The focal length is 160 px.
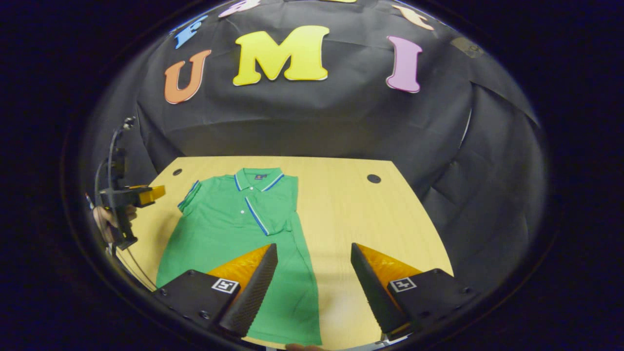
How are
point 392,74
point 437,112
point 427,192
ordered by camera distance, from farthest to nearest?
point 427,192
point 437,112
point 392,74

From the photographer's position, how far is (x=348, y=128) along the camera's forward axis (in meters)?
0.56

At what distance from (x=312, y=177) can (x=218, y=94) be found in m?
0.54

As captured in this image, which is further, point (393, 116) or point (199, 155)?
point (199, 155)

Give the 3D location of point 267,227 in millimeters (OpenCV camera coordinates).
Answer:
(-109, 131, 344)

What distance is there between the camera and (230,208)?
392 millimetres

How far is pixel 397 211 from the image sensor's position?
0.40m

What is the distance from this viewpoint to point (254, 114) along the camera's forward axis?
0.52m

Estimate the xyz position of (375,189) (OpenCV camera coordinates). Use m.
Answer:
(0.207, 0.037, 0.490)

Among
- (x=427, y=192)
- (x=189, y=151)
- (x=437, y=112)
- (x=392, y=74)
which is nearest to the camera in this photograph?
(x=392, y=74)

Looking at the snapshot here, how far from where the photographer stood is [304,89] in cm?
44.7

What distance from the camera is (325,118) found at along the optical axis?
530 millimetres

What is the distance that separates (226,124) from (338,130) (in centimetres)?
46.1

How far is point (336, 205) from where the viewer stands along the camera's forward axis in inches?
16.74

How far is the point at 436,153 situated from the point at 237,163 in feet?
2.98

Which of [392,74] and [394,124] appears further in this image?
[394,124]

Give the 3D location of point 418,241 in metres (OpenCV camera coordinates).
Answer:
(0.272, 0.182, 0.308)

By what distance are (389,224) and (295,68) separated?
616 millimetres

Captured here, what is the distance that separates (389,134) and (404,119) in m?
0.10

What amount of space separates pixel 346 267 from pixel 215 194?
45.0cm

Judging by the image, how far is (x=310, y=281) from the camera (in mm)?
243

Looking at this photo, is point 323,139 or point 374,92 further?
point 323,139

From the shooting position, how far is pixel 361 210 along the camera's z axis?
16.14 inches
